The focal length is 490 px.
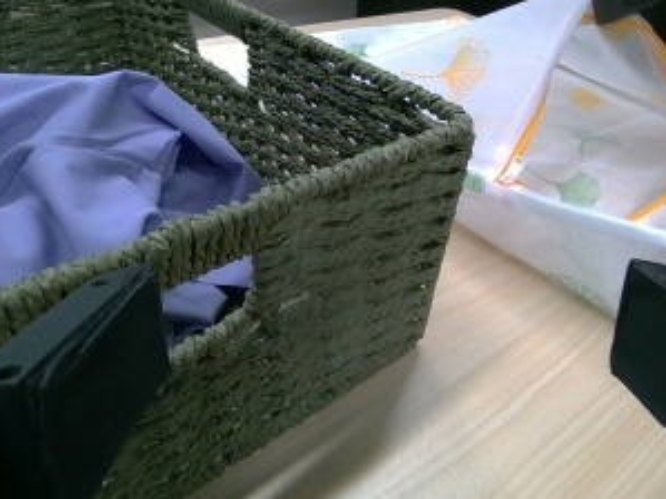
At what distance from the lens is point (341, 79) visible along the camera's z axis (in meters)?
0.203

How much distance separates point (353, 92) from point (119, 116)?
0.104 meters

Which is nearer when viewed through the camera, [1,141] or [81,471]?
[81,471]

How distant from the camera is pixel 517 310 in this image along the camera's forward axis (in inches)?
10.54

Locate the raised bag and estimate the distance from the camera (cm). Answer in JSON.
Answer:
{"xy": [593, 116], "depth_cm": 36.0}

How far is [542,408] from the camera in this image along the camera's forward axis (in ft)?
0.730

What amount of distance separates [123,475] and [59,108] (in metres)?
0.148

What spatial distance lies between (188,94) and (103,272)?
0.958 feet

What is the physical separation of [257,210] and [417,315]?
0.394 ft

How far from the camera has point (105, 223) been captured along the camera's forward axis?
0.183 meters

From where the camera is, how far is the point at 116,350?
7.6 centimetres

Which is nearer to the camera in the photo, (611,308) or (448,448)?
(448,448)

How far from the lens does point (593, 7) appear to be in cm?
32.8

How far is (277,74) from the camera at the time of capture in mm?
242

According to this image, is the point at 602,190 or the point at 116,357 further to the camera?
the point at 602,190

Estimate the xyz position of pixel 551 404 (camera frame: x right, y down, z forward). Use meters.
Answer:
(0.103, 0.073, 0.225)

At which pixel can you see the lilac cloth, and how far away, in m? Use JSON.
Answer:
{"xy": [14, 172], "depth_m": 0.200}

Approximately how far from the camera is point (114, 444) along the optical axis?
0.075 m

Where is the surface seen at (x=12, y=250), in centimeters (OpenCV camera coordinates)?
(-11.8, 0.0, 17.9)
